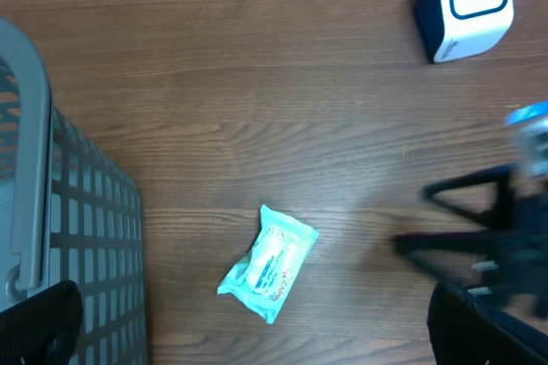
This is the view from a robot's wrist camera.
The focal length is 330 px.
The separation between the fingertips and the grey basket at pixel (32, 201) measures 5.4 in.
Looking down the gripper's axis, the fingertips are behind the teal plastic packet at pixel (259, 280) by 9.2 in.
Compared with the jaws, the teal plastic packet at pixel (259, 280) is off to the right.
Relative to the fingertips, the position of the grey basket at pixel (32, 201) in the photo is higher.
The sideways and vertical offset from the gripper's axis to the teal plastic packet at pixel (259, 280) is 0.4 in right and 8.2 in down.
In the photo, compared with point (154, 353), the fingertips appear higher.
